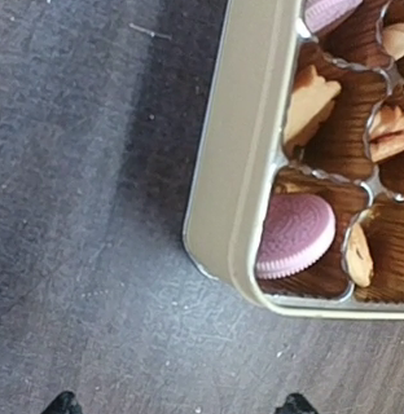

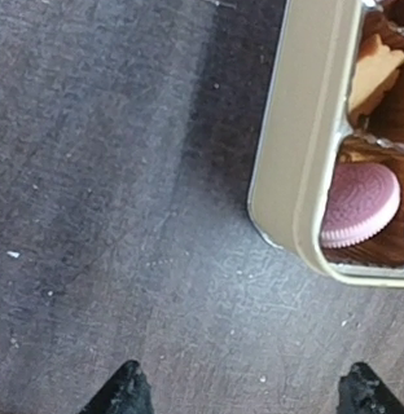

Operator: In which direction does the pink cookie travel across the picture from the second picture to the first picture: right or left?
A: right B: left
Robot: B
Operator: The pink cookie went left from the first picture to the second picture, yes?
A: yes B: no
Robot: B
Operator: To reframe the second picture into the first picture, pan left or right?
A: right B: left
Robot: A
